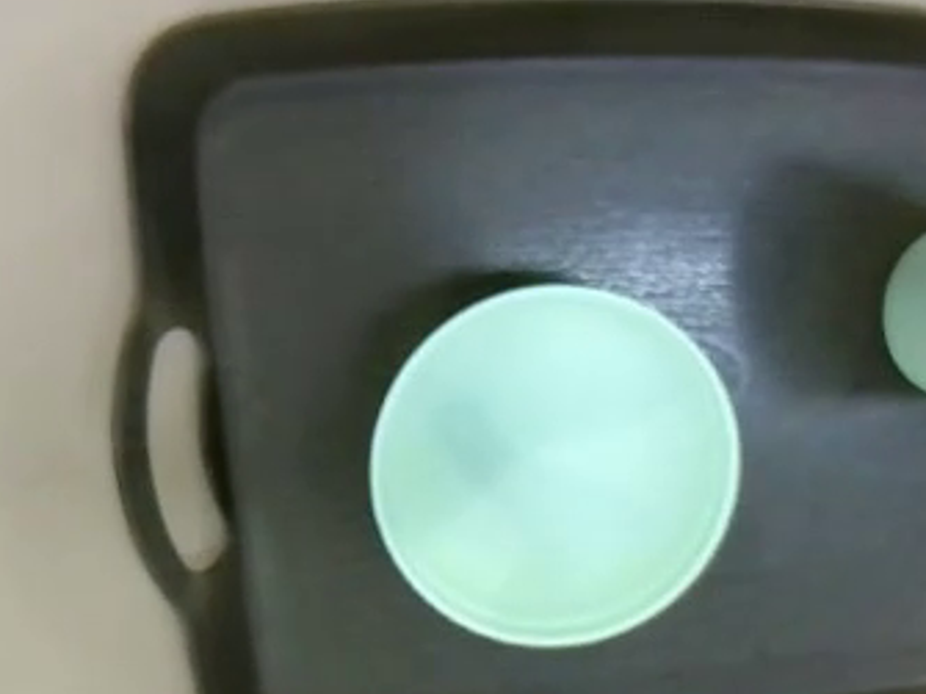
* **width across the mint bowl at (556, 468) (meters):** 0.126
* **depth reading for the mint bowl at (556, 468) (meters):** 0.351
